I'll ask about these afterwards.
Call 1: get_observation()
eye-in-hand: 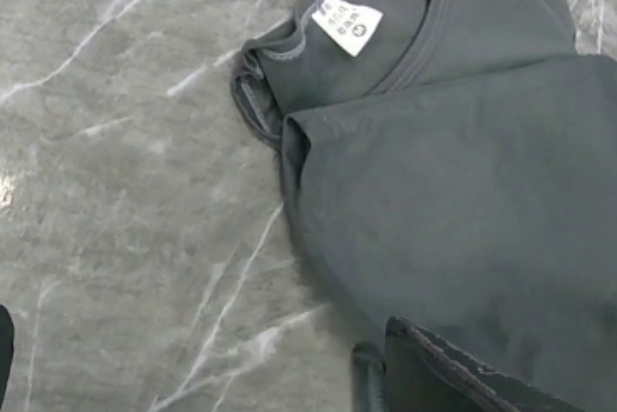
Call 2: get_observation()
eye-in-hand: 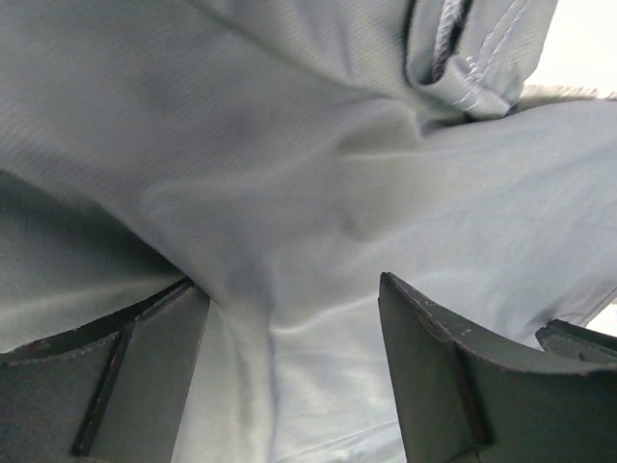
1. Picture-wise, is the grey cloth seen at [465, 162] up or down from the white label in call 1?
down
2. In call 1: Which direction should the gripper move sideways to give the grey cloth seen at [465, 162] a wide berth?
left
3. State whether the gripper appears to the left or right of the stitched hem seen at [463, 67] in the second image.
left
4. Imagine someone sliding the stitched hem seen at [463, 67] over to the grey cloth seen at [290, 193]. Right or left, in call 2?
left
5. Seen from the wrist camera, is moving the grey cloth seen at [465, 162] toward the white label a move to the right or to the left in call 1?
left
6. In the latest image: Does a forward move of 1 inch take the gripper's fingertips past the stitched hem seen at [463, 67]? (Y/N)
N
